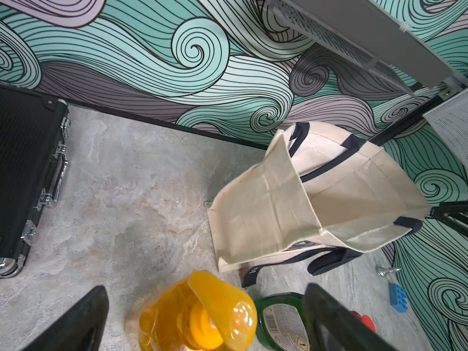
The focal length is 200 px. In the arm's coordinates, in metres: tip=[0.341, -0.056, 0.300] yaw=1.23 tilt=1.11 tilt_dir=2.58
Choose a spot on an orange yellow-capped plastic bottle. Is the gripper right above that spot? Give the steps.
Orange yellow-capped plastic bottle: at (190, 323)
Going straight down, the gripper lands at: (157, 305)
Offset right in the image ≈ 0.020 m
Offset up in the image ≈ -0.013 m
Image right, in the arm's axes = (cos(yaw), sin(yaw)) = (cos(1.23), sin(1.23)) = (0.334, 0.942)
Image up, in the arm's axes = (-sin(yaw), cos(yaw)) = (-0.942, 0.334)
Move = offset right × image right + offset up × image up = 0.020 × (0.334, 0.942) + (-0.013) × (-0.942, 0.334) = (0.019, 0.014) m
New position = tip + move = (0.341, -0.056) + (0.019, 0.014) = (0.360, -0.042) m
Length of the move = √(0.019² + 0.014²) = 0.024 m
Lined up (within 0.02 m)? 0.024 ≥ 0.02, so no
